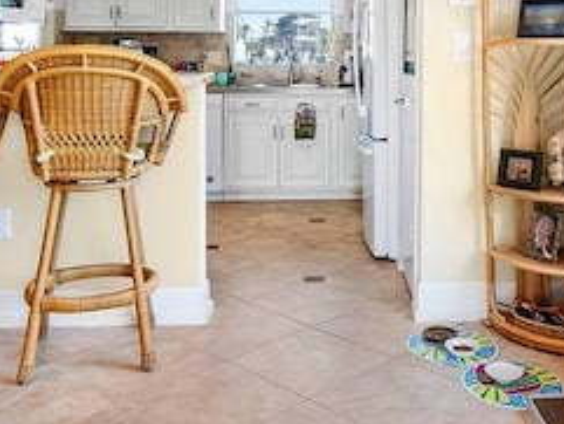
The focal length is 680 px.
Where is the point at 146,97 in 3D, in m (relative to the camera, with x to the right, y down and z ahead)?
(-0.51, -0.45, 2.65)

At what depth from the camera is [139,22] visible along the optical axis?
5.84 meters

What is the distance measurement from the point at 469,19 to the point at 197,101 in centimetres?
125

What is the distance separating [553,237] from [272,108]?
327cm

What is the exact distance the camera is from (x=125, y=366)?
271cm

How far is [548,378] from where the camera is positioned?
245cm

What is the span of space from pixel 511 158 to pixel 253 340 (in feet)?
4.34

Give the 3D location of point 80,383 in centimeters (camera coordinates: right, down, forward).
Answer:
(-69, 58, 258)

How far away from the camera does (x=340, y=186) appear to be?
5.72 meters

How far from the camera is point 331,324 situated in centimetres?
306

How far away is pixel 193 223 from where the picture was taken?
310cm

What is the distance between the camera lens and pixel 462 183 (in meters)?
3.02

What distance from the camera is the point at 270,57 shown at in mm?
6195

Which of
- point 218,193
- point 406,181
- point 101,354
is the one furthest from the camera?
point 218,193

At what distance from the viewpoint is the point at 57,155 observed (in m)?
2.46

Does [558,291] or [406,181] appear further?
[406,181]

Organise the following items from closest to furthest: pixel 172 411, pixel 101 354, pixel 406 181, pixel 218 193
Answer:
1. pixel 172 411
2. pixel 101 354
3. pixel 406 181
4. pixel 218 193

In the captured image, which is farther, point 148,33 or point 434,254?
point 148,33

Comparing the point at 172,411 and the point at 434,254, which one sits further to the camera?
the point at 434,254

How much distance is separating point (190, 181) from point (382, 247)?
1430 millimetres

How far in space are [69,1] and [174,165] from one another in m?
3.47

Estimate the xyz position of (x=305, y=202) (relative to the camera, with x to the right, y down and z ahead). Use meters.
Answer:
(0.21, -0.10, 5.69)

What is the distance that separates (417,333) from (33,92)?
5.82 feet
